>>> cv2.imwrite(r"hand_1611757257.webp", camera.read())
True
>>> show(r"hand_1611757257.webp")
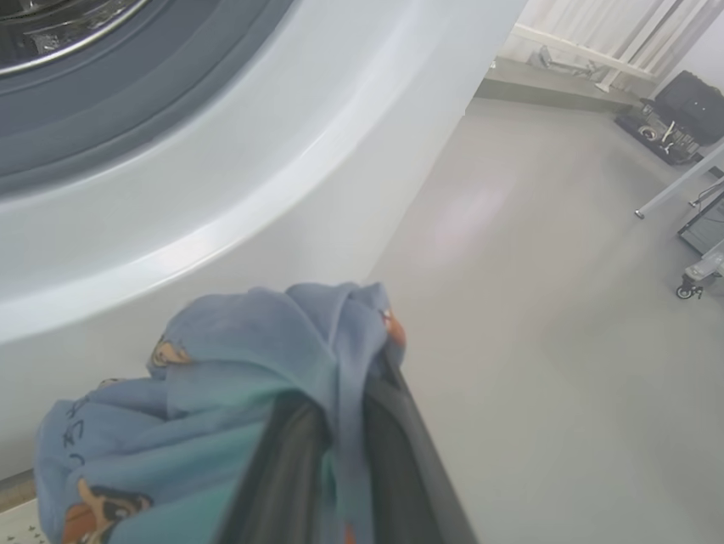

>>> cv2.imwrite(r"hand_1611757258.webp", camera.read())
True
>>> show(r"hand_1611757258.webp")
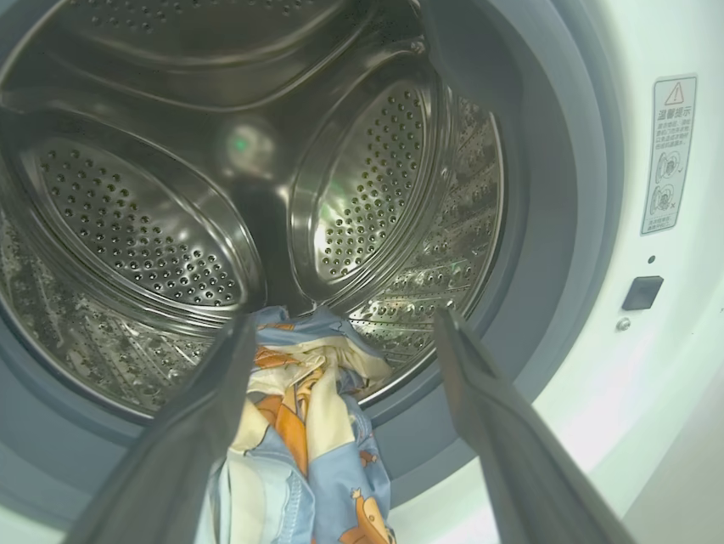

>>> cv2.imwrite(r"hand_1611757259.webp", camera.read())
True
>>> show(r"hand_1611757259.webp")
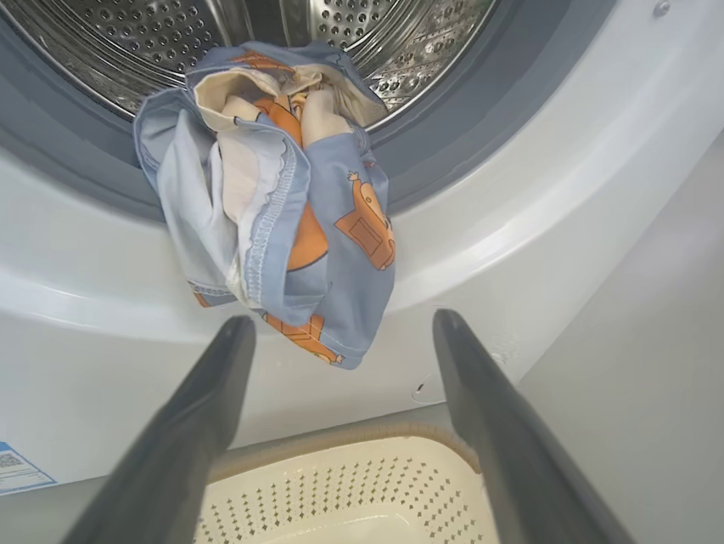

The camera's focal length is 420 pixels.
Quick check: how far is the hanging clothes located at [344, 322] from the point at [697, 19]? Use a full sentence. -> Between the hanging clothes located at [344, 322] and the point at [697, 19], the distance is 0.249 metres.
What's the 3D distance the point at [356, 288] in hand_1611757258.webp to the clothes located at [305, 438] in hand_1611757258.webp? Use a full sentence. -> distance from the point at [356, 288] in hand_1611757258.webp to the clothes located at [305, 438] in hand_1611757258.webp is roughly 0.295 metres
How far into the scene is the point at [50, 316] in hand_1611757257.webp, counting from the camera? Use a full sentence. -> The depth of the point at [50, 316] in hand_1611757257.webp is 0.214 metres.
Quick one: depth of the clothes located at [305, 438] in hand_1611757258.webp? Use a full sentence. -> The range from the camera to the clothes located at [305, 438] in hand_1611757258.webp is 0.245 metres.
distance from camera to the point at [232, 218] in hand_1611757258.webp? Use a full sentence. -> From where the picture was taken, the point at [232, 218] in hand_1611757258.webp is about 0.461 metres away.
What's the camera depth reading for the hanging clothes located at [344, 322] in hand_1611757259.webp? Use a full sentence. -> The depth of the hanging clothes located at [344, 322] in hand_1611757259.webp is 0.233 metres.
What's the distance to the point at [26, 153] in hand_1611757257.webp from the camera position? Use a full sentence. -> Relative to the camera, the point at [26, 153] in hand_1611757257.webp sits at a depth of 0.165 metres.
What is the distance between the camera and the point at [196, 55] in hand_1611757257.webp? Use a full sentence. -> From the lens, the point at [196, 55] in hand_1611757257.webp is about 0.169 metres away.
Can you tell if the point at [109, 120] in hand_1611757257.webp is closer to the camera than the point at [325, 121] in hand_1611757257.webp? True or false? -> True
